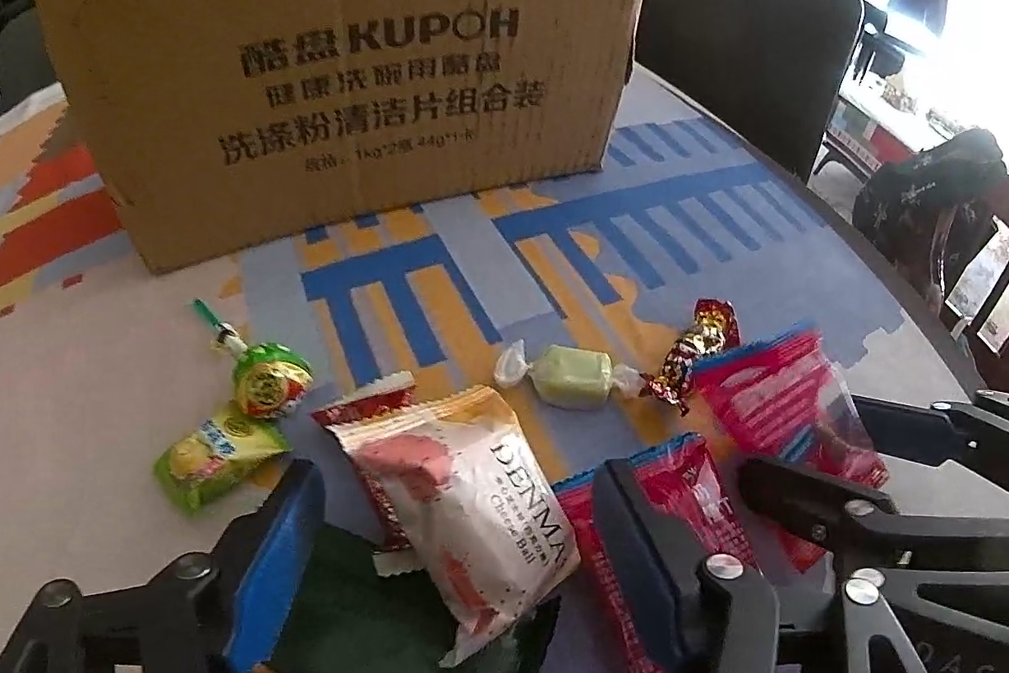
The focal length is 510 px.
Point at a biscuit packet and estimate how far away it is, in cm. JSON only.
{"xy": [479, 512], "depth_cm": 10.0}
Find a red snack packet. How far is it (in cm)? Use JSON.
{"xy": [776, 394], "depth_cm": 13.4}
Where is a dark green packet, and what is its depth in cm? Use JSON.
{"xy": [365, 642], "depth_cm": 10.2}
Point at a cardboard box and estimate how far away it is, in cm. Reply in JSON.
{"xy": [269, 63], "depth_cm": 14.8}
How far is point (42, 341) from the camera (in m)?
0.180
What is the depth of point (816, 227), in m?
0.234
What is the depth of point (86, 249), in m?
0.218
